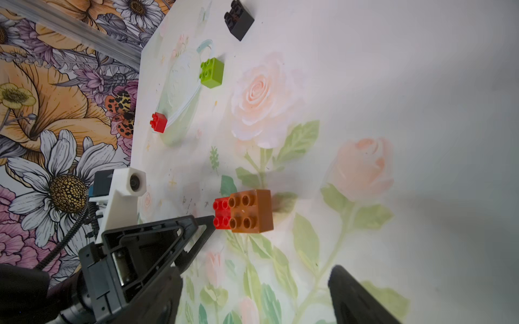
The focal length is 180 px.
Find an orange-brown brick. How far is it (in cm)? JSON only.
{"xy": [250, 211], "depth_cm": 17.9}
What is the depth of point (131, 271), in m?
0.17
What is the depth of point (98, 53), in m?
0.58
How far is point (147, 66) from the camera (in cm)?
61.4
